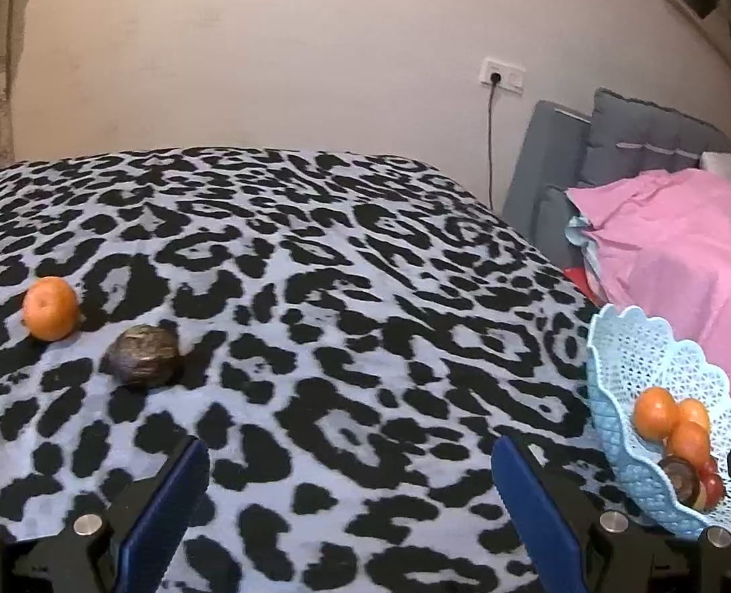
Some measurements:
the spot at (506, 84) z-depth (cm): 123
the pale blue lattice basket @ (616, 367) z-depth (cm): 29
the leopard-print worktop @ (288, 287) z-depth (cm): 30
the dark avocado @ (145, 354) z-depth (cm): 20
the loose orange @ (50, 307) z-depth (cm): 19
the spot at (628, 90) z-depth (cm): 133
